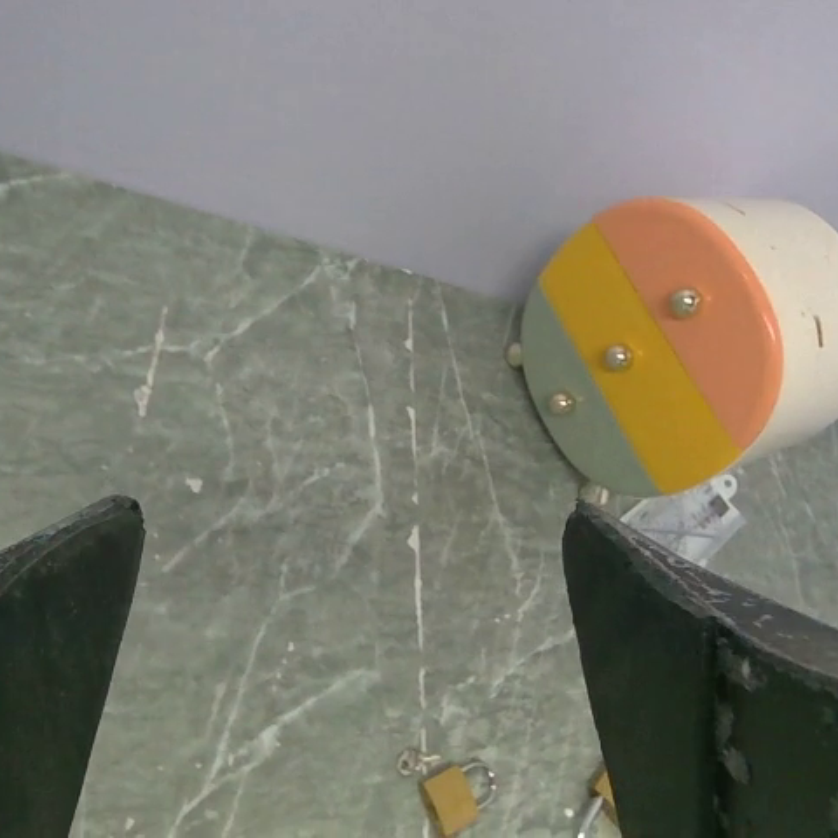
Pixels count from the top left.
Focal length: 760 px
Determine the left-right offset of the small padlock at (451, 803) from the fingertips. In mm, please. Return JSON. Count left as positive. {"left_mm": -53}
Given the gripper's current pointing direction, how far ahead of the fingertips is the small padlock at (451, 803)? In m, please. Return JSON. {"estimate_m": 0.040}
